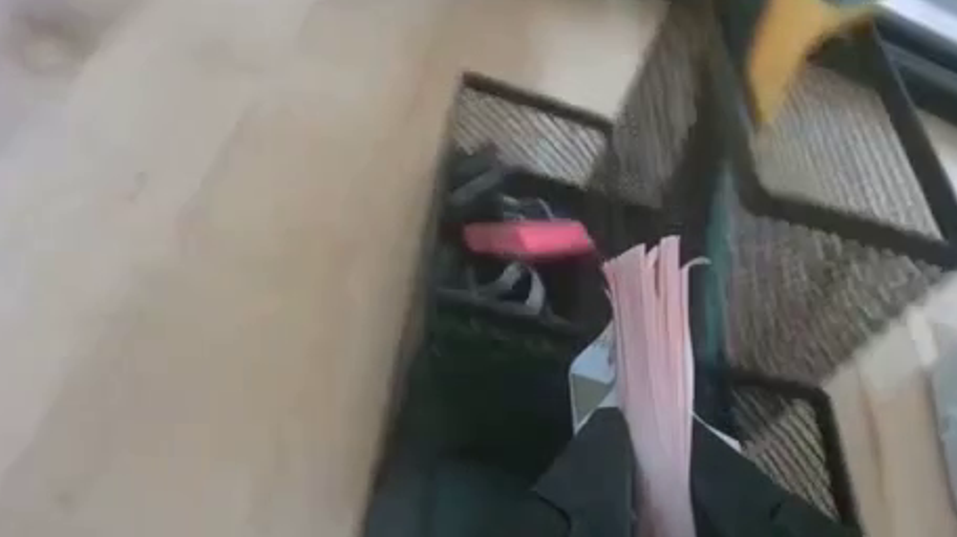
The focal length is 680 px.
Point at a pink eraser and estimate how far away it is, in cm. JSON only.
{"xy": [517, 240], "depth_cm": 18.7}
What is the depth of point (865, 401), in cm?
26.6
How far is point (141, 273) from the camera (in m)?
0.188
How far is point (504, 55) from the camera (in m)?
0.316
